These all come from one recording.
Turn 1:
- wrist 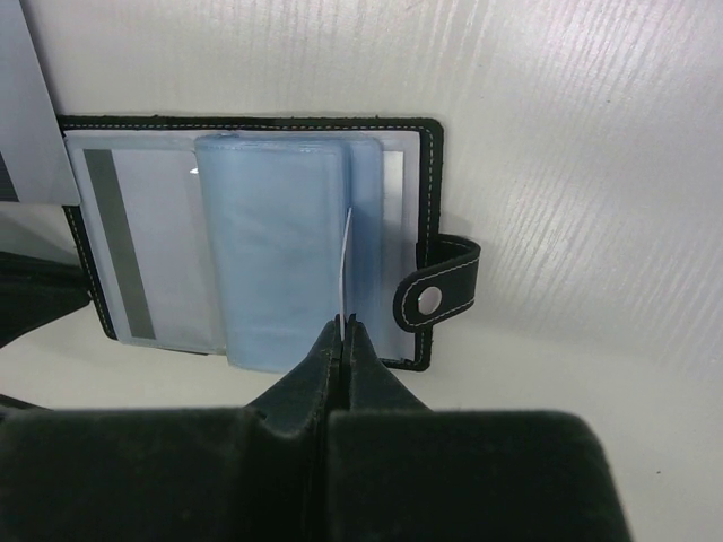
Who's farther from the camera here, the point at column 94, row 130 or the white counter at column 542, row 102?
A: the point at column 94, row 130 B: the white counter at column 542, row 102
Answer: A
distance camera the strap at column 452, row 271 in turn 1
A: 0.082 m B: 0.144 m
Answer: B
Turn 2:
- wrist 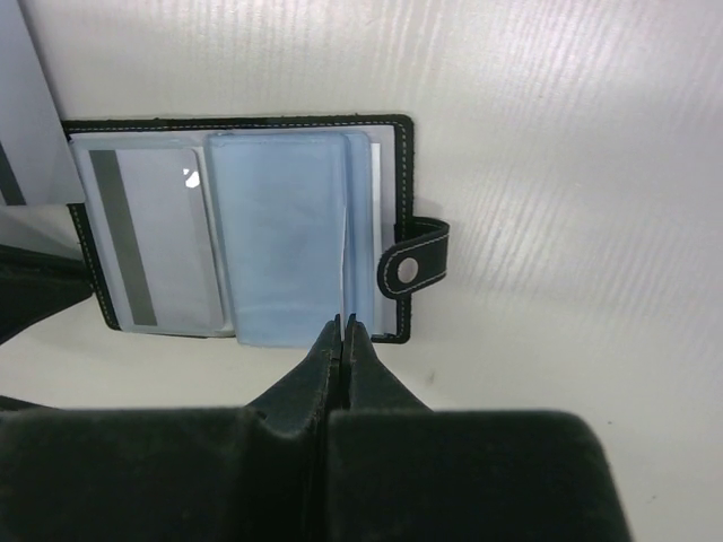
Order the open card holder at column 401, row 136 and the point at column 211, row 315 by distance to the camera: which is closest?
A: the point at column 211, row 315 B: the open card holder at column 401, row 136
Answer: B
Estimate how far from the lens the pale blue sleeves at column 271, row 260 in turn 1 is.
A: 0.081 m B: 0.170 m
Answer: B
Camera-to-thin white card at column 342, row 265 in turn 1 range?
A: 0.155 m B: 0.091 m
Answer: A
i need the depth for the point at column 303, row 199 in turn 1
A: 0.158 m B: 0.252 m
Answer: A
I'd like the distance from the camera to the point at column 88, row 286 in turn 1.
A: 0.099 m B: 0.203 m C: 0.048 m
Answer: B
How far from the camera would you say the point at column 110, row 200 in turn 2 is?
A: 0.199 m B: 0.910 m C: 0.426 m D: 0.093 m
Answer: A
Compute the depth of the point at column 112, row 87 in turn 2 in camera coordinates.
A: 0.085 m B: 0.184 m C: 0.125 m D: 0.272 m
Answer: B
